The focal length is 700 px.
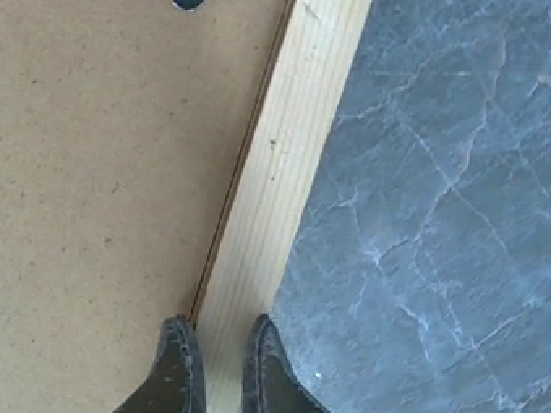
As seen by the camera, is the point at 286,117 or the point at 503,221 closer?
the point at 286,117

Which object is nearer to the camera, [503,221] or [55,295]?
[55,295]

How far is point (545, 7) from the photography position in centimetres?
17.2

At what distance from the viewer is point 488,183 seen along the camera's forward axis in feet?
0.572

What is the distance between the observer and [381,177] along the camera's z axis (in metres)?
0.169

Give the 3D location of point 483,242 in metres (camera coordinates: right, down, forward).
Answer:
(0.051, 0.009, 0.176)

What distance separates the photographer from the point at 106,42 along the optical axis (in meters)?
0.148

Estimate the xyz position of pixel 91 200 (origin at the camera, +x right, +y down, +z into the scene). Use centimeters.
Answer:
(-4.0, -0.1, 15.1)

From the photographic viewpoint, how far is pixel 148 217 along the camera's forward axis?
0.154 meters

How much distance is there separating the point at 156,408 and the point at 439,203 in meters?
0.102

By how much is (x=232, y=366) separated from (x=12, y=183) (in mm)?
68

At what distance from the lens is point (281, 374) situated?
0.108 m

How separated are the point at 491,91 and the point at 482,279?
0.150ft

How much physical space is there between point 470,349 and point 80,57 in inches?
4.62

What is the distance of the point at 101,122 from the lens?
0.490 ft

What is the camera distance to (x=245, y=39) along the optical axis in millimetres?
153

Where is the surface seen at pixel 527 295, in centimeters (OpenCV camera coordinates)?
(6.4, 2.3, 18.0)

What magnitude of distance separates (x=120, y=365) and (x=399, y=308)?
0.227 ft

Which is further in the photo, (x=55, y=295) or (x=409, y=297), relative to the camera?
(x=409, y=297)

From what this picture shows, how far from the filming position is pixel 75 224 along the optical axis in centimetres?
15.1

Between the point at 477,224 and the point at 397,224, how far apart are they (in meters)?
0.020
